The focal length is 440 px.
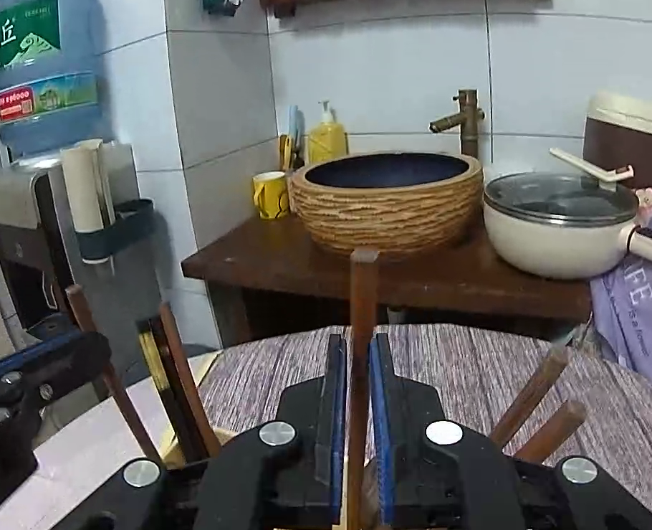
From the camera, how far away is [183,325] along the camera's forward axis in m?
1.103

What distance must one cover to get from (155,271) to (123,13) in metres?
0.631

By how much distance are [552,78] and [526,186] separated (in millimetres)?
378

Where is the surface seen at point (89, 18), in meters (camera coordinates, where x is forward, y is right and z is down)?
(0.784, -0.551, -0.544)

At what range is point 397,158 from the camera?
100.0cm

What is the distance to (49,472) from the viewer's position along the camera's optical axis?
0.377 meters

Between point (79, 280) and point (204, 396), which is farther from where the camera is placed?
point (79, 280)

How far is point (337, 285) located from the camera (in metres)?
0.767

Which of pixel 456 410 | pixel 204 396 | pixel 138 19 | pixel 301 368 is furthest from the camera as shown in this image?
pixel 138 19

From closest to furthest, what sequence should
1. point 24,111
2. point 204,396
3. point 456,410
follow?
point 456,410, point 204,396, point 24,111

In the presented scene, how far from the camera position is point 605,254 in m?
0.582

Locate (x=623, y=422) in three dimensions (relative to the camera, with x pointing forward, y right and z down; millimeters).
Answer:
(359, 302, 171)

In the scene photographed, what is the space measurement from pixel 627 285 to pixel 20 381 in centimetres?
74.1

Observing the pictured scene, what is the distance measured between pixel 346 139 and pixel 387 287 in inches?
21.90

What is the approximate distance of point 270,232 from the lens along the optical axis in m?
1.021

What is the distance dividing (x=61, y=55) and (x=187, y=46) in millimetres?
283

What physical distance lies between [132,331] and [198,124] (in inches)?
20.40

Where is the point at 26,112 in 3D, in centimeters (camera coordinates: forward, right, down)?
(72.5, -63.1, -30.0)

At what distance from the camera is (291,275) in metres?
0.801

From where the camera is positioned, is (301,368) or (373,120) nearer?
(301,368)

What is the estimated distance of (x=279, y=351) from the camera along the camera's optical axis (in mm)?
563

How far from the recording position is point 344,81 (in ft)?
3.544
